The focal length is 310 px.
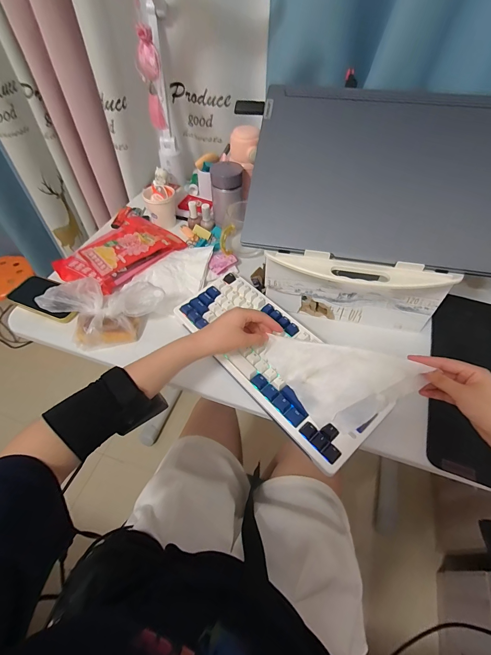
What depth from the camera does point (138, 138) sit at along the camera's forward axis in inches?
30.03

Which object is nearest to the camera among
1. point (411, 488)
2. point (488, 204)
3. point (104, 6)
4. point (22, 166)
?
point (488, 204)

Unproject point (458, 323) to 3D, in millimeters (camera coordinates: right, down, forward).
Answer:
(382, -8, 552)

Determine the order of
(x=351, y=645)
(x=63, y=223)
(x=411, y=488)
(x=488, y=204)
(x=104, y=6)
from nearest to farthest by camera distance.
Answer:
1. (x=488, y=204)
2. (x=351, y=645)
3. (x=104, y=6)
4. (x=63, y=223)
5. (x=411, y=488)

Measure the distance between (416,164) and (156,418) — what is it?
113.3 centimetres

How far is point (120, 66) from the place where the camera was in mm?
648

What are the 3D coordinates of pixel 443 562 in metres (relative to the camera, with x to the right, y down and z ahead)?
(0.614, 0.729, 0.952)

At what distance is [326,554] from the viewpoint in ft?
1.605

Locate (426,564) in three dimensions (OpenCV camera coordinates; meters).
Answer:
(0.579, 0.759, 0.984)

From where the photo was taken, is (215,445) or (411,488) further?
(411,488)

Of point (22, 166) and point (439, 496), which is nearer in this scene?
point (22, 166)

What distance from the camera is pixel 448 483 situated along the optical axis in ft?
3.340

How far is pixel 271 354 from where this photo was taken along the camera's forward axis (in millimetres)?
456

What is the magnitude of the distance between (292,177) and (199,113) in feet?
1.460

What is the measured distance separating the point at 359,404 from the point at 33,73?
94.5 cm

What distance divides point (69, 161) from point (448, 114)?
0.895m

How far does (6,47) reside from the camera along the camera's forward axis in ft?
2.149

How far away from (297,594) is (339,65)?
0.891 metres

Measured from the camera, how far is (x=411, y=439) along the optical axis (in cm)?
42.9

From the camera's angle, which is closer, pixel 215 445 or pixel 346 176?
pixel 346 176

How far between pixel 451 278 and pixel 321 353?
0.642ft

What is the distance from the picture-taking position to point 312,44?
56.7 centimetres

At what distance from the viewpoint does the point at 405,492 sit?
1.130 m
